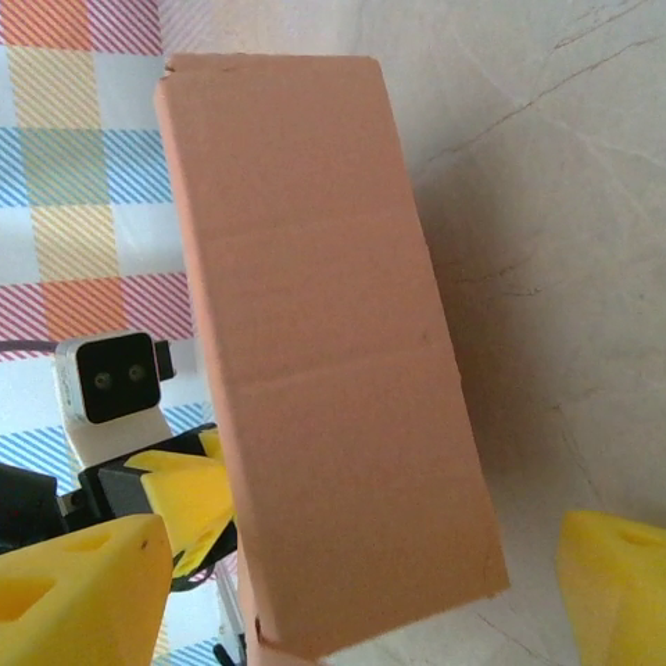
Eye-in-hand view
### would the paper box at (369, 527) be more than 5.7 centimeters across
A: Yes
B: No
B

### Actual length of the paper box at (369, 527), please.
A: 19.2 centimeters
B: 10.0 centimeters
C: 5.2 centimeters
B

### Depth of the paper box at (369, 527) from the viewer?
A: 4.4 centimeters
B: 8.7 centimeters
B

